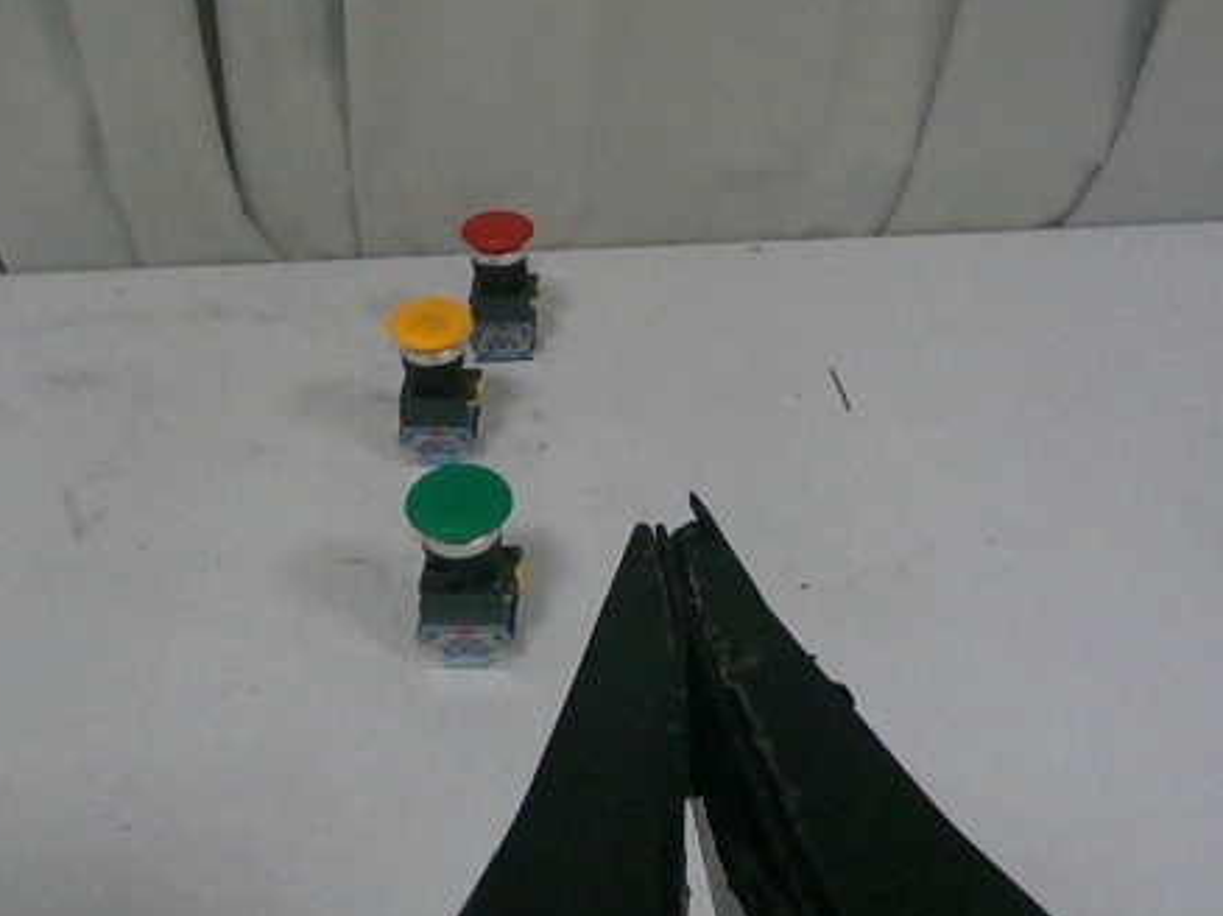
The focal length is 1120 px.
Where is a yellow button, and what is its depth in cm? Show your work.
Pixel: (431, 325)
Endpoints: (392, 326), (470, 326)
Apparent size = 470 - 392 = 78 px
Physical size ≈ 3.5 cm
Distance = focal length * physical size / apparent size = 1120 * 3.5 / 78 = 50.3 cm
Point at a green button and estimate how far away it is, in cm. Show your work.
Pixel: (462, 504)
Endpoints: (412, 526), (504, 480)
Apparent size = sqrt((504 - 412)^2 + (526 - 480)^2) = 103 px
Physical size ≈ 3.7 cm
Distance = focal length * physical size / apparent size = 1120 * 3.7 / 103 = 40.2 cm
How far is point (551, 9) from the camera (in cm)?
60.2
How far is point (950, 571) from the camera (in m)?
0.461
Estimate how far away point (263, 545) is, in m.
0.486
